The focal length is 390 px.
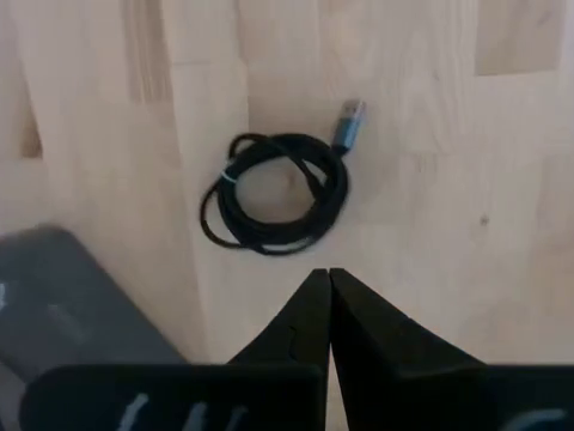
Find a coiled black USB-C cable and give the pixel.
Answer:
[276, 190]

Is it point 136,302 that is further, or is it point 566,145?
point 136,302

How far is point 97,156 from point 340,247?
0.569ft

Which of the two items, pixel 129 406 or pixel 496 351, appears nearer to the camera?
pixel 129 406

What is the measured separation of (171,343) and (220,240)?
0.093 metres

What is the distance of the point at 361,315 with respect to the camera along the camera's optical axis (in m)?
0.075

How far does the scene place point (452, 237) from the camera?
0.848ft

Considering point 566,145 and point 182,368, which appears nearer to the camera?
point 182,368

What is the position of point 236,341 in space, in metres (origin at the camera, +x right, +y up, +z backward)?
(-0.038, -0.095, -0.289)

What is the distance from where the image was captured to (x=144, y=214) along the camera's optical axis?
10.44 inches

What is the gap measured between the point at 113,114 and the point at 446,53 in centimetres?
21.0

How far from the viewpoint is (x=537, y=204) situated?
25.0cm

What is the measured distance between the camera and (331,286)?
0.091 meters

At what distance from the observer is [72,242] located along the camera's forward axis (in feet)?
0.871

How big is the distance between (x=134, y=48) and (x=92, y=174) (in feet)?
0.283

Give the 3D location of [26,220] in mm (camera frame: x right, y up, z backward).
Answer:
(-184, -4, -271)

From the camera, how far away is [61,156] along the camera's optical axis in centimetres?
25.7

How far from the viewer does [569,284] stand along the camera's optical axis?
26.3cm
